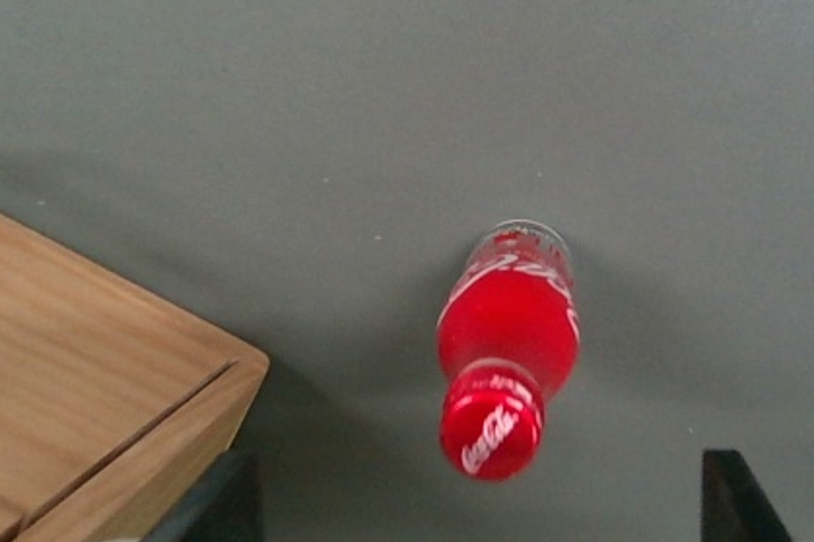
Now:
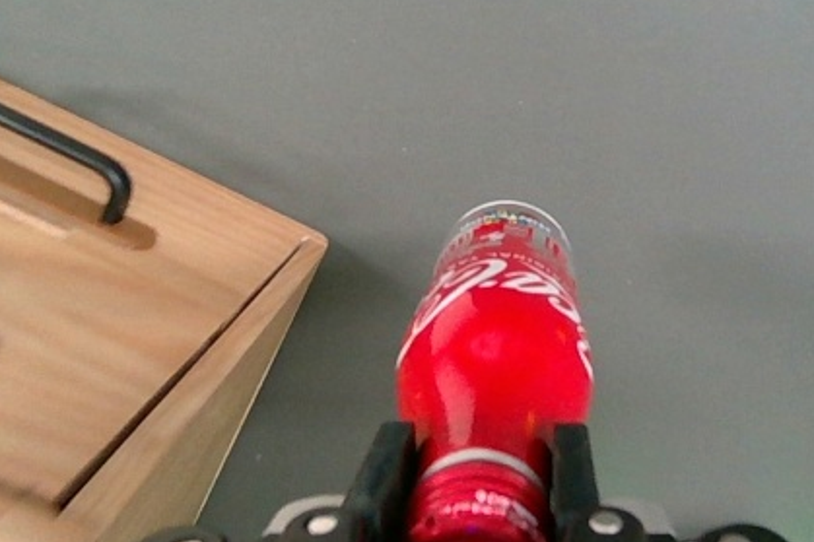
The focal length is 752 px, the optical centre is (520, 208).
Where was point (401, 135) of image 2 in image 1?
[373, 217]
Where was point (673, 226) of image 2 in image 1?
[754, 351]
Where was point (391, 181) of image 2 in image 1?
[359, 281]
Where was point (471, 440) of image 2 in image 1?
moved
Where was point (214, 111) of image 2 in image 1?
[124, 181]
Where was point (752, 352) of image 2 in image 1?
out of view
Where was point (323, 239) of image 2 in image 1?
[262, 360]
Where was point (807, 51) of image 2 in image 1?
out of view
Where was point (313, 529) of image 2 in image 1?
on the gripper
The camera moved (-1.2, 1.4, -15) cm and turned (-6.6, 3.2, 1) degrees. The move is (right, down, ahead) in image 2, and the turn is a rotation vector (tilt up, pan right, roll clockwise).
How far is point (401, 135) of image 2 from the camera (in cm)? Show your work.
In image 1: (373, 217)
Lens distortion: small
With the camera's turn undone = (373, 217) rotated by (6.6, -3.2, -1) degrees = (327, 133)
Parallax in x = 327 - 401 = -74 px
Pixels from centre = 327 - 520 = -193 px
Depth = (focal length * move right - pixels from centre * move ahead) / parallax = (752 * (-1.2) - (-193) * (-15)) / (-74) = (-902.4 - 2895) / (-74) = -3797.4 / (-74) = 51.3 cm
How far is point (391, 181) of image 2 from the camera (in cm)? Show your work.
In image 1: (359, 281)
Lens distortion: small
With the camera's turn undone = (359, 281) rotated by (6.6, -3.2, -1) degrees = (316, 198)
Parallax in x = 316 - 391 = -75 px
Pixels from centre = 316 - 520 = -204 px
Depth = (focal length * move right - pixels from centre * move ahead) / parallax = (752 * (-1.2) - (-204) * (-15)) / (-75) = (-902.4 - 3060) / (-75) = -3962.4 / (-75) = 52.8 cm
